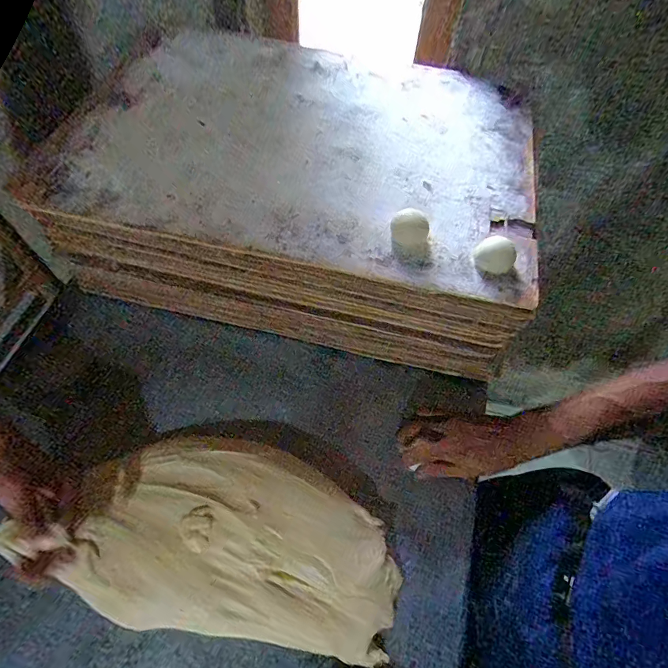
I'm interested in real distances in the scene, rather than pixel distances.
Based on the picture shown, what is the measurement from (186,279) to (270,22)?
0.508 m

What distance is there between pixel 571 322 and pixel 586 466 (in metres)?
0.159

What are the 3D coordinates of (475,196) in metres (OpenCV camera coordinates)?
(0.181, -0.175, 0.510)

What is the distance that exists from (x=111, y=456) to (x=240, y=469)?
163mm

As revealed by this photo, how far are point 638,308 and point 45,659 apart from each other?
0.676m

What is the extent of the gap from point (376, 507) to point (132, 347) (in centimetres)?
38.8

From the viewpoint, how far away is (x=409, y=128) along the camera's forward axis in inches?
23.14

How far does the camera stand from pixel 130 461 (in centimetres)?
47.4

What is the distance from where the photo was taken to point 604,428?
1.373 feet

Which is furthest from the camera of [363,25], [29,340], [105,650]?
[363,25]

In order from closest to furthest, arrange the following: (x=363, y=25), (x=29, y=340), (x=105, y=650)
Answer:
(x=105, y=650), (x=29, y=340), (x=363, y=25)

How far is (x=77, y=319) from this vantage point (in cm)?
55.6

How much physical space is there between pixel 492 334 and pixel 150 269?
0.449 meters

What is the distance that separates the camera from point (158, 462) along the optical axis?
1.535 ft

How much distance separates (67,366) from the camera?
1.747ft

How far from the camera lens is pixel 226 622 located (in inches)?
15.36

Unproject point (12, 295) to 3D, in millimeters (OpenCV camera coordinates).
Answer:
(-410, -49, 524)

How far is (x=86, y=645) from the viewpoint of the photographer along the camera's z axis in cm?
39.9

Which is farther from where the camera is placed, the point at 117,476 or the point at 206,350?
the point at 206,350

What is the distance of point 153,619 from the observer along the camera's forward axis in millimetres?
395

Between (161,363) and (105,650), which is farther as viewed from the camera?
(161,363)

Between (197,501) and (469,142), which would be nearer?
(197,501)

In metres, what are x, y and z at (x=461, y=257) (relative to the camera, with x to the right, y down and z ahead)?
(0.147, -0.088, 0.458)
